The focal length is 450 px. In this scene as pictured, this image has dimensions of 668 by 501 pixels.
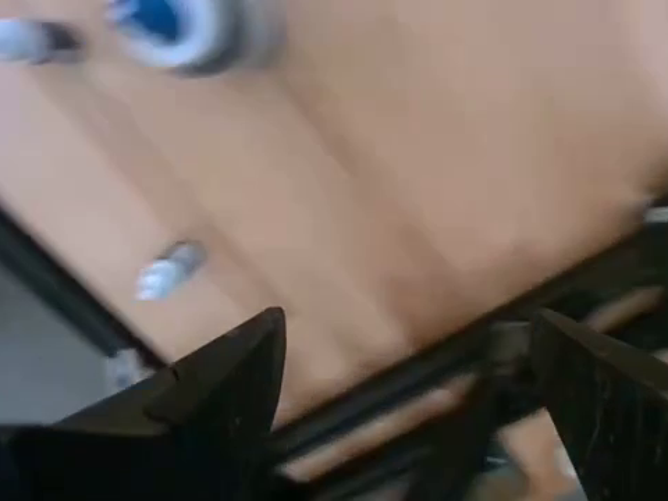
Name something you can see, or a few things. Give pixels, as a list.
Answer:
- blue bottle [181,17]

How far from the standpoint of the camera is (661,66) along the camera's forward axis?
0.684ft

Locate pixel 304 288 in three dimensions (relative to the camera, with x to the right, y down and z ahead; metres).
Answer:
(-0.017, 0.023, 0.276)

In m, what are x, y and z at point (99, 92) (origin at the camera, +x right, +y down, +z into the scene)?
(-0.118, -0.080, 0.239)

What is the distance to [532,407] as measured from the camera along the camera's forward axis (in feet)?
0.823

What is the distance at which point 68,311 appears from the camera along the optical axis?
291mm

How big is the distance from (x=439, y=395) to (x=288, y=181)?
0.568 ft

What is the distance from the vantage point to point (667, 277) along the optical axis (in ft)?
0.742

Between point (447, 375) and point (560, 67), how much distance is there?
182mm

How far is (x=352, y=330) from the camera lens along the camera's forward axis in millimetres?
285

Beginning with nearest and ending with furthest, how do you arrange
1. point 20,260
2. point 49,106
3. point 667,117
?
point 667,117
point 49,106
point 20,260

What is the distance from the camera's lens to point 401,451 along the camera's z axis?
12.25 inches

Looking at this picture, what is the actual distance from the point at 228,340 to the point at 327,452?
0.281 m

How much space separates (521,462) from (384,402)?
122 millimetres

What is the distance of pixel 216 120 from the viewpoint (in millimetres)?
239

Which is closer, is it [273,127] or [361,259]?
[273,127]

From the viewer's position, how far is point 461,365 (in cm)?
26.7

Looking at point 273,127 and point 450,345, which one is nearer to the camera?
point 273,127
